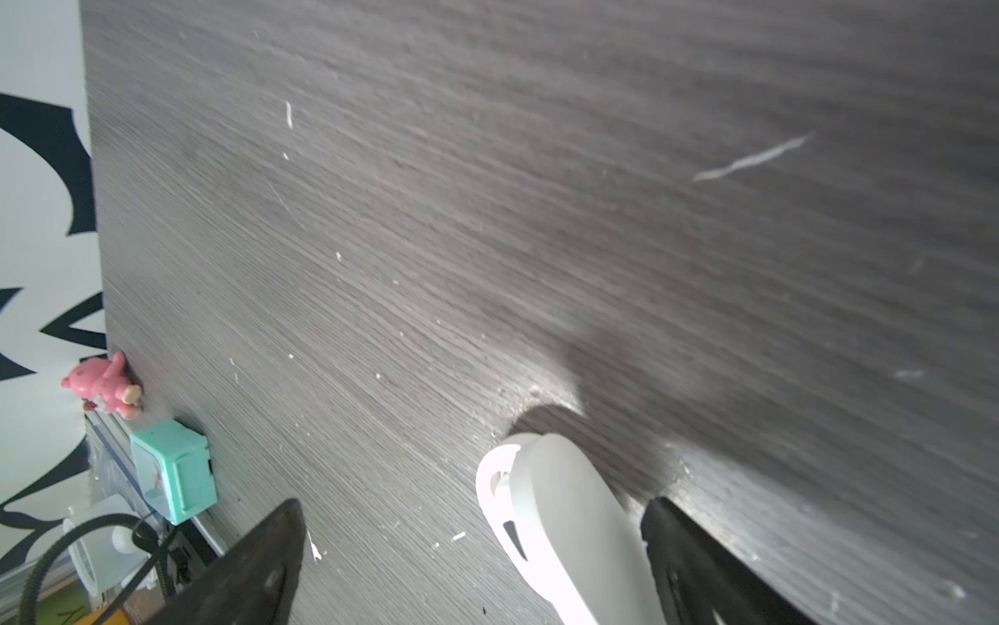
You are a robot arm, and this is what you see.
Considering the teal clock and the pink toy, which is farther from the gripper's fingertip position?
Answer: the pink toy
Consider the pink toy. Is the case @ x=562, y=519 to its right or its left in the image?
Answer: right
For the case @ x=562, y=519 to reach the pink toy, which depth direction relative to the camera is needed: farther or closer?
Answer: farther
